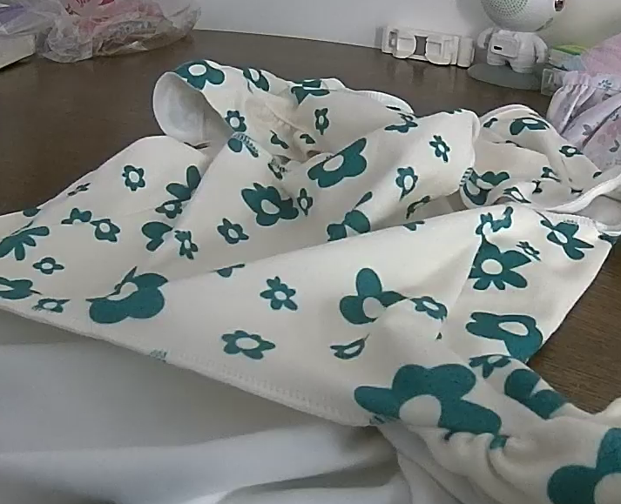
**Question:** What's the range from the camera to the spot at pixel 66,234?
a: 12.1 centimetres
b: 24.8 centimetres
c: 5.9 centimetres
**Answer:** b

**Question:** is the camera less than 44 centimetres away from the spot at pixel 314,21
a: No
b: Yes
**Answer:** a

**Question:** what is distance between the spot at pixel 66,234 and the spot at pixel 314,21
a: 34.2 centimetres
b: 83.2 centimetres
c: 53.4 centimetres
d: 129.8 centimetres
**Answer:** c

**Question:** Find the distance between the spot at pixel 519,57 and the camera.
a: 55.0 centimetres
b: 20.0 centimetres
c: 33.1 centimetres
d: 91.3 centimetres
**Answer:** a

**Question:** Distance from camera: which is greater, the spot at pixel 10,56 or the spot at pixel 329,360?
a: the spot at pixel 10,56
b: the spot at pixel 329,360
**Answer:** a

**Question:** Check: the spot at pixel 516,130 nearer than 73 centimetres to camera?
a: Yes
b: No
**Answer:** a

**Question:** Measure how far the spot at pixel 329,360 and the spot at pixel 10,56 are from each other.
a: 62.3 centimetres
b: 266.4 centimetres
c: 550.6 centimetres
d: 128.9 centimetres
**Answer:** a

